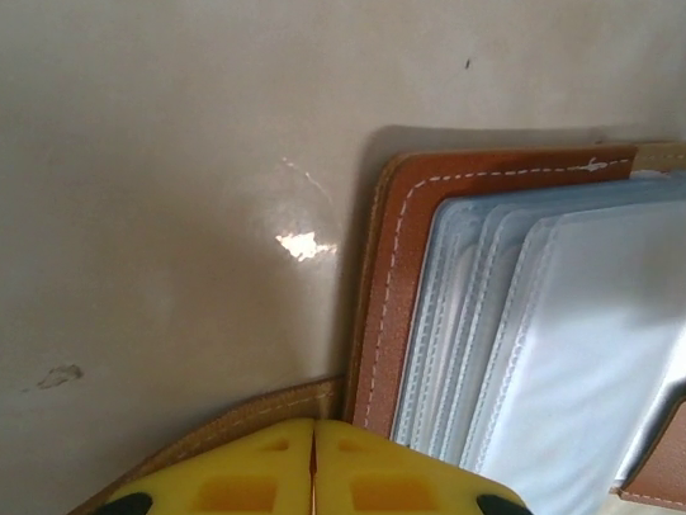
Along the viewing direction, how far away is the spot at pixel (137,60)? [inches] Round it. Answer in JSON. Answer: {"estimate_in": 2}
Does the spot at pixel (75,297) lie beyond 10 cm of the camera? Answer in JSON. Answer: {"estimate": false}
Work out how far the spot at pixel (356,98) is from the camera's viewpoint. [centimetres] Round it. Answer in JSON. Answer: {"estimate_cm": 7}
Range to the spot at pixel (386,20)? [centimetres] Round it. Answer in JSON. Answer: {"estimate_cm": 7}
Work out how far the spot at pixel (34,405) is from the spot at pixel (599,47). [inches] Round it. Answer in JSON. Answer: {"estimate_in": 4}
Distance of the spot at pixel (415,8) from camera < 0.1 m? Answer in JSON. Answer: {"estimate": true}
